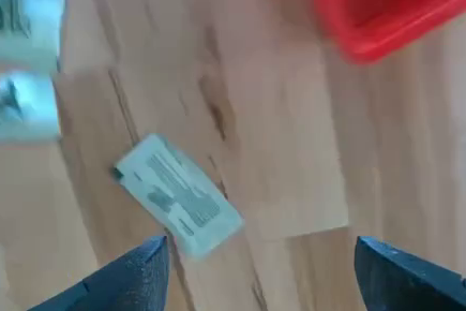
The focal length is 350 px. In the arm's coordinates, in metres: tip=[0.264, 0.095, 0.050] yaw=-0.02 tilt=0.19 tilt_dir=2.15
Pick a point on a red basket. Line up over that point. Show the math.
Red basket: pixel (417, 13)
Spot straight below the gripper: (269, 200)
Offset right in the picture ~ 0.043 m
Offset up in the picture ~ 0.071 m
Picture right, in the arm's axes = (cos(yaw), sin(yaw)) = (cos(-0.02), sin(-0.02)) = (1.000, -0.020)
Picture up, in the arm's axes = (-sin(yaw), cos(yaw)) = (0.020, 1.000)
Move = offset right * picture right + offset up * picture up = 0.043 * (1.000, -0.020) + 0.071 * (0.020, 1.000) = (0.044, 0.070) m
New position = tip + move = (0.264, 0.095) + (0.044, 0.070) = (0.308, 0.165) m
Distance to move = sqrt(0.044**2 + 0.070**2) = 0.083 m
Lined up already (within 0.02 m)? 0.083 >= 0.02, so no
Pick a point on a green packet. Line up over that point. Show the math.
Green packet: pixel (10, 113)
Spot straight below the gripper: (269, 200)
Offset right in the picture ~ -0.126 m
Offset up in the picture ~ 0.041 m
Picture right, in the arm's axes = (cos(yaw), sin(yaw)) = (cos(-0.02), sin(-0.02)) = (1.000, -0.020)
Picture up, in the arm's axes = (-sin(yaw), cos(yaw)) = (0.020, 1.000)
Move = offset right * picture right + offset up * picture up = -0.126 * (1.000, -0.020) + 0.041 * (0.020, 1.000) = (-0.125, 0.044) m
New position = tip + move = (0.264, 0.095) + (-0.125, 0.044) = (0.139, 0.139) m
Distance to move = sqrt((-0.125)**2 + 0.044**2) = 0.133 m
Lined up already (within 0.02 m)? 0.133 >= 0.02, so no
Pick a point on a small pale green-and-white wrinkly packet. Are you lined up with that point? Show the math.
Small pale green-and-white wrinkly packet: pixel (0, 27)
Spot straight below the gripper: (269, 200)
Offset right in the picture ~ -0.126 m
Offset up in the picture ~ 0.081 m
Picture right, in the arm's axes = (cos(yaw), sin(yaw)) = (cos(-0.02), sin(-0.02)) = (1.000, -0.020)
Picture up, in the arm's axes = (-sin(yaw), cos(yaw)) = (0.020, 1.000)
Move = offset right * picture right + offset up * picture up = -0.126 * (1.000, -0.020) + 0.081 * (0.020, 1.000) = (-0.124, 0.084) m
New position = tip + move = (0.264, 0.095) + (-0.124, 0.084) = (0.140, 0.179) m
Distance to move = sqrt((-0.124)**2 + 0.084**2) = 0.150 m
Lined up (within 0.02 m)? 0.150 >= 0.02, so no
